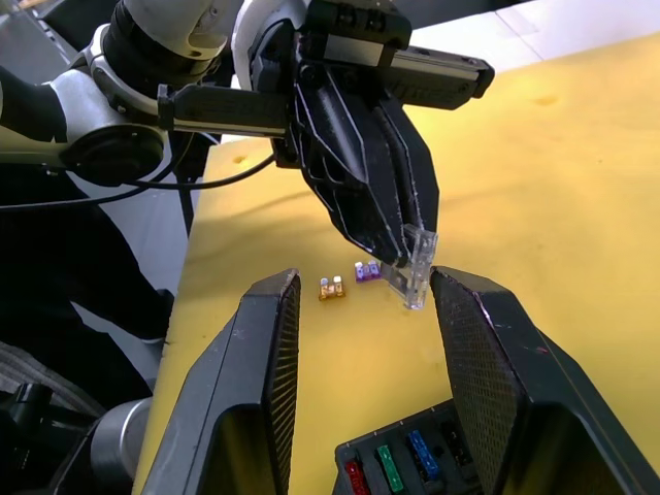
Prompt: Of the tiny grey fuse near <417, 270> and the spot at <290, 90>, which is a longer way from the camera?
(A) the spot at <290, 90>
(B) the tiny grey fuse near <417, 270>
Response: (A) the spot at <290, 90>

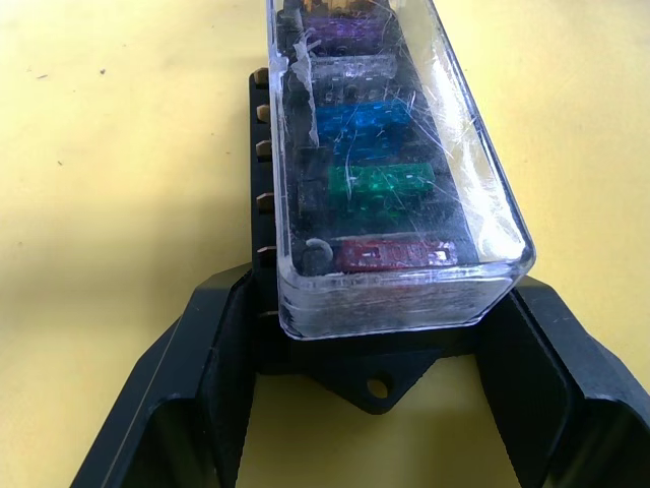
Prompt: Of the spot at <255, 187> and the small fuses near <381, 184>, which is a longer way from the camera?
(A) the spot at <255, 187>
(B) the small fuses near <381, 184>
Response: (A) the spot at <255, 187>

